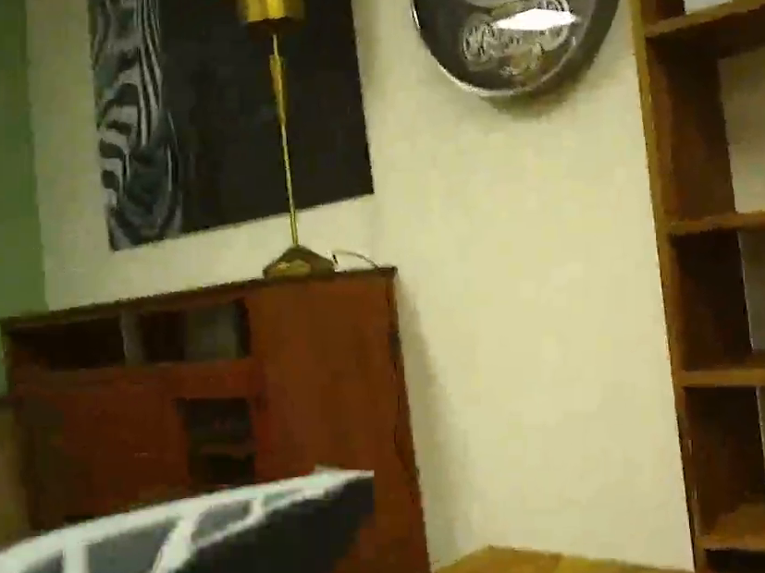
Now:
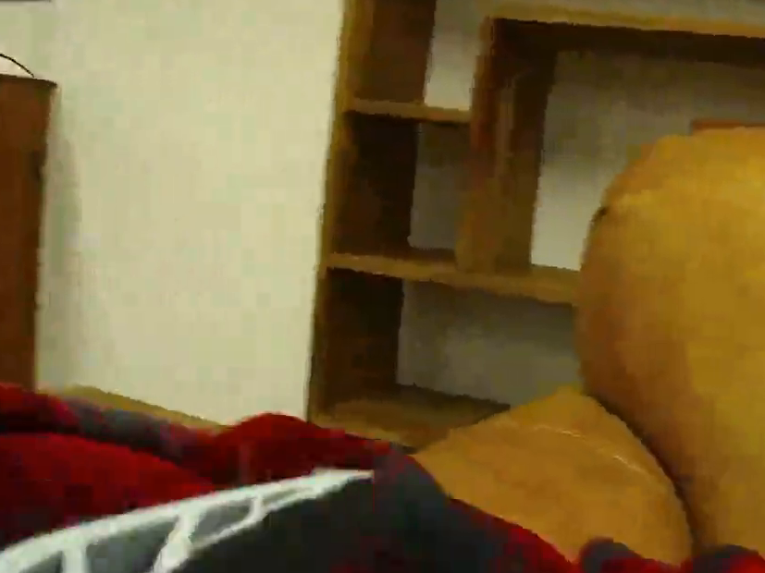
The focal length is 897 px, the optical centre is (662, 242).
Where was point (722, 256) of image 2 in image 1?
out of view
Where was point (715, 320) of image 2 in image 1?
out of view
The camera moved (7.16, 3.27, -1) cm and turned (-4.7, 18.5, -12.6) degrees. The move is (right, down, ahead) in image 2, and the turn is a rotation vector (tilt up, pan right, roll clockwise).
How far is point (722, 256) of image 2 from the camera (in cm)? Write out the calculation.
Same point in image 1: out of view, so can't triangulate
Depth by eye ≈ 67.6 cm
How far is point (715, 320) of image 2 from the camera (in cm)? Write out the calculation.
Same point in image 1: out of view, so can't triangulate
Depth by eye ≈ 65.8 cm
